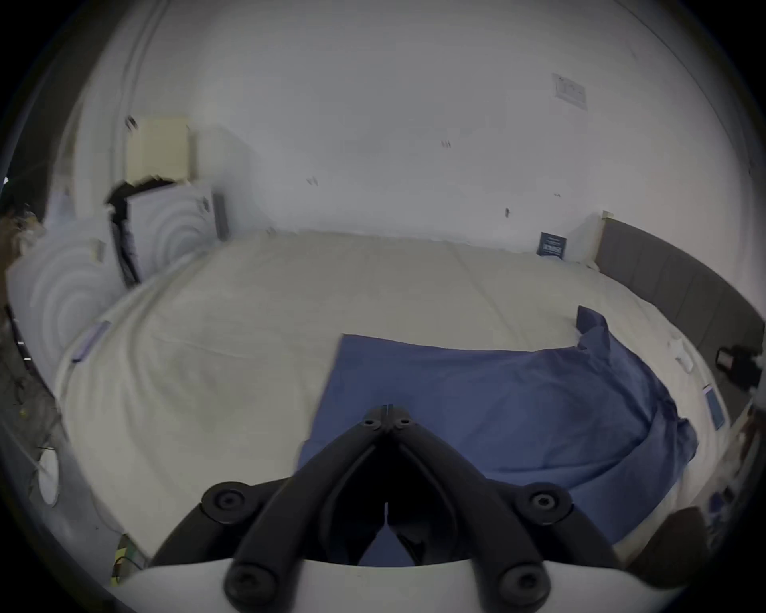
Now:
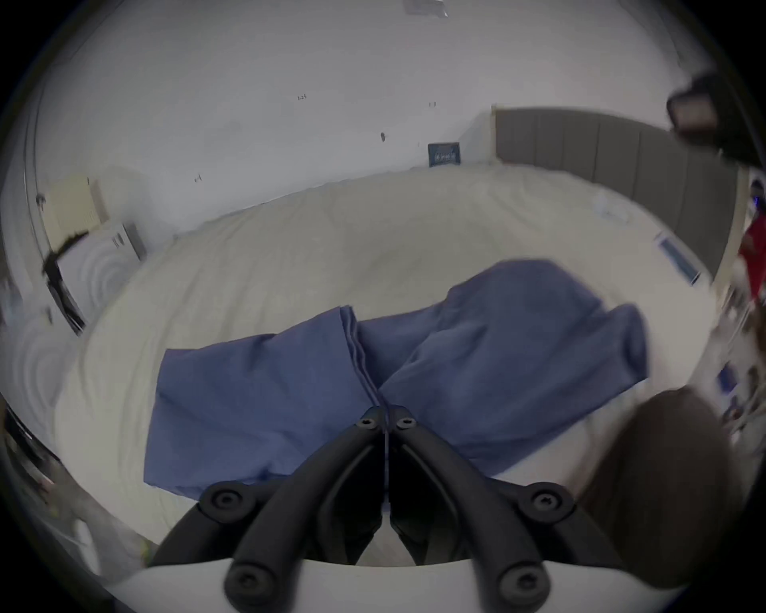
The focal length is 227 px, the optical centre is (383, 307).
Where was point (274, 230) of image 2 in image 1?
[425, 295]
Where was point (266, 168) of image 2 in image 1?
[386, 197]
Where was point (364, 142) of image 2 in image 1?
[487, 210]
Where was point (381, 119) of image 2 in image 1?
[509, 193]
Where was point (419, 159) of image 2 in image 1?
[530, 244]
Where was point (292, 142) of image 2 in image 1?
[420, 183]
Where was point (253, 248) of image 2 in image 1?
[410, 314]
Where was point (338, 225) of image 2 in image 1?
[503, 325]
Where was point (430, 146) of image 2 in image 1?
[542, 234]
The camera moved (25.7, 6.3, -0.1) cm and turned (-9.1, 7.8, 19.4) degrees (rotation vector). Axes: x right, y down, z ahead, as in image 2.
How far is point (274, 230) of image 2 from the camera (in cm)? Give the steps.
In image 1: (425, 295)
Lens distortion: too large to triangulate
Depth ≈ 48.5 cm
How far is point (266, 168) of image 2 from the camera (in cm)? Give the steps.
In image 1: (386, 197)
Lens distortion: too large to triangulate
Depth ≈ 88.2 cm
